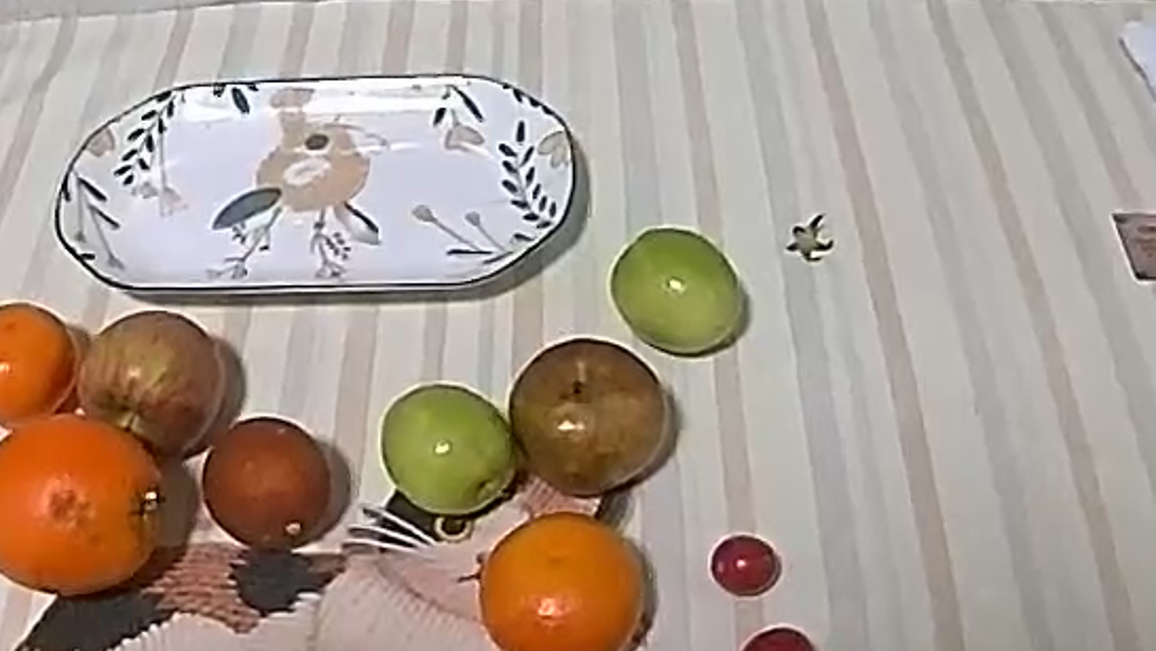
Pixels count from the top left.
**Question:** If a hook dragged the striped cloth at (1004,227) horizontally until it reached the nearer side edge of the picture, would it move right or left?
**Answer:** right

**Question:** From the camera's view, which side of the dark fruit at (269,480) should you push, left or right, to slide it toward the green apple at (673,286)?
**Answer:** left

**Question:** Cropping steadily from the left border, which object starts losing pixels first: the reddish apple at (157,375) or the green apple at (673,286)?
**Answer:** the reddish apple

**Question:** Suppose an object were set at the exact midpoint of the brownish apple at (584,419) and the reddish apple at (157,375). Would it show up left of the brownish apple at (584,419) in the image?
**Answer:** yes

